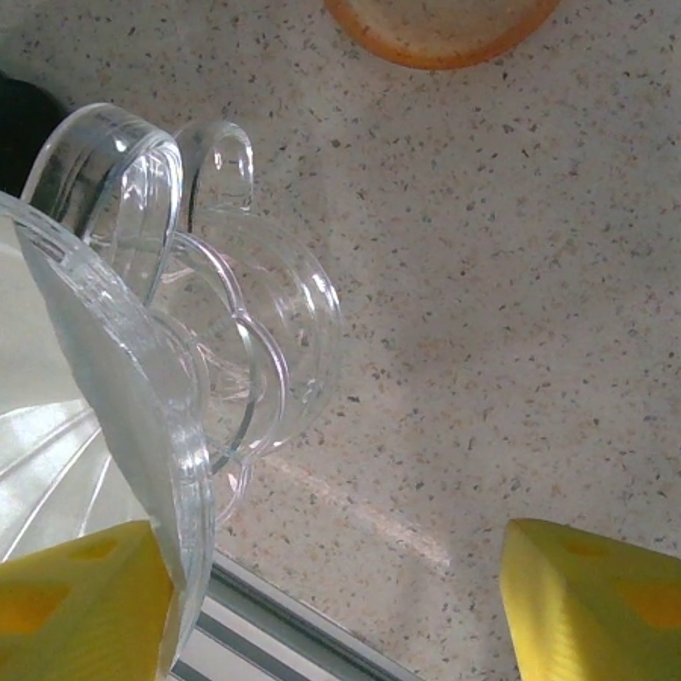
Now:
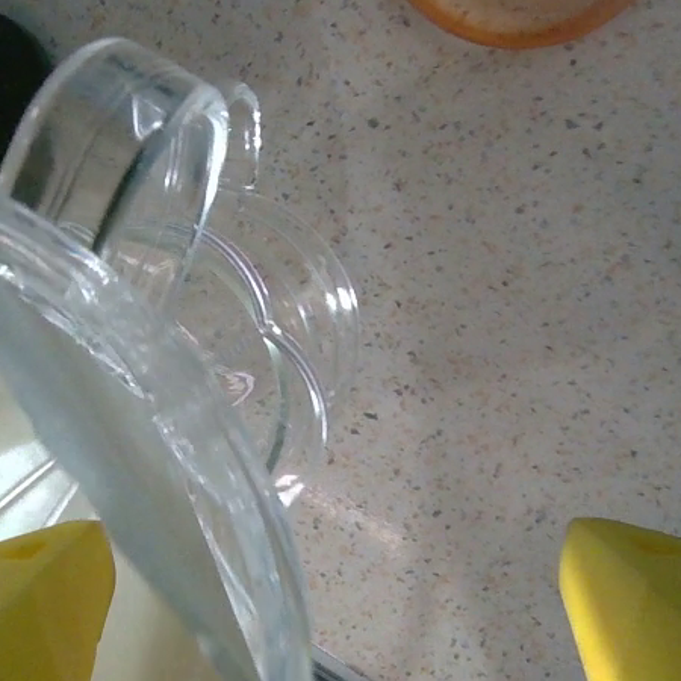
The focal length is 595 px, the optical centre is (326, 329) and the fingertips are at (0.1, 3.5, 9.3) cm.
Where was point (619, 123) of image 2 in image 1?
[551, 124]
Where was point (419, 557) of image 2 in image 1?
[407, 527]
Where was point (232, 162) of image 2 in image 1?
[229, 188]
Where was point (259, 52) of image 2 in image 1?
[236, 92]
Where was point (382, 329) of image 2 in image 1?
[357, 320]
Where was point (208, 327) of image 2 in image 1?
[211, 329]
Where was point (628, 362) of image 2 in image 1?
[582, 337]
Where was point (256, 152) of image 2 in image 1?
[251, 178]
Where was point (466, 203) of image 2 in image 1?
[422, 205]
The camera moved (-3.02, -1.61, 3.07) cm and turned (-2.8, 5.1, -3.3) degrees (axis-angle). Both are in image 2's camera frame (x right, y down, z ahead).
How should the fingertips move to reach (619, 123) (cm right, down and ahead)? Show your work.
Match in image 1: (551, 124)
Lens distortion: small
Without the rotation = (551, 124) rotated by (2.8, -5.1, 3.3) degrees = (508, 109)
Parallax in x = 508 - 619 = -111 px
Pixels from centre = 508 - 326 = 182 px
Depth = (focal length * move right - pixels from centre * move ahead) / parallax = (595 * (-3.02) - 182 * 3.07) / (-111) = (-1796.9 - 558.74) / (-111) = -2355.64 / (-111) = 21.2 cm
Right of the camera ≈ 10.6 cm
Down from the camera ≈ -7.5 cm
Offset = (right, down, depth) - fingertips = (10.6, -7.5, 21.2) - (0.1, 3.5, 9.3) = (10.5, -11.0, 11.9) cm
Is that point where the fingertips would close? no
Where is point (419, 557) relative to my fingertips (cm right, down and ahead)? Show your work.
Match in image 1: (407, 527)
Lens distortion: small
Without the rotation = (407, 527) rotated by (2.8, -5.1, 3.3) degrees = (342, 497)
Parallax in x = 342 - 419 = -77 px
Pixels from centre = 342 - 326 = 16 px
Depth = (focal length * move right - pixels from centre * move ahead) / parallax = (595 * (-3.02) - 16 * 3.07) / (-77) = (-1796.9 - 49.12) / (-77) = -1846.02 / (-77) = 24.0 cm
Right of the camera = (x - centre x) * depth / focal length = (419 - 326) * 24.0 / 595 = 3.8 cm
Down from the camera = (y - centre y) * depth / focal length = (557 - 329) * 24.0 / 595 = 9.2 cm
Offset = (right, down, depth) - fingertips = (3.8, 9.2, 24.0) - (0.1, 3.5, 9.3) = (3.7, 5.7, 14.7) cm
Is that point where the fingertips would close? no
